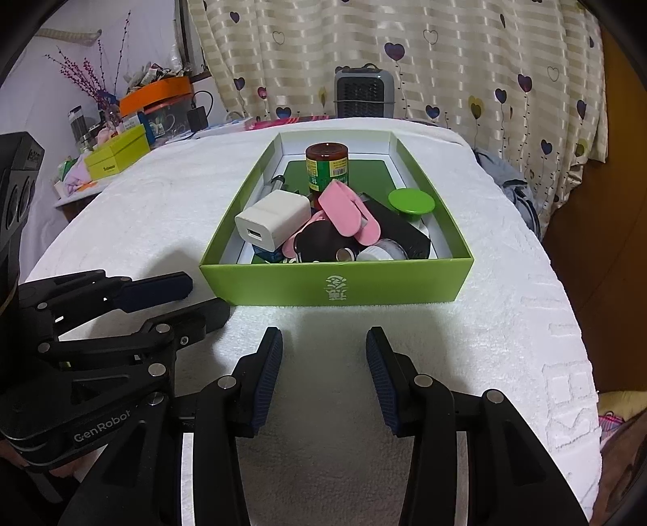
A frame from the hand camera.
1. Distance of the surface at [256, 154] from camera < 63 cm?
yes
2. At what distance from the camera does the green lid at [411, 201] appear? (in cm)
15.6
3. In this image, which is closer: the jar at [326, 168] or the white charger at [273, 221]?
white charger
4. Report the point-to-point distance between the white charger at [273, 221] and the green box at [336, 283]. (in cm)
5.2
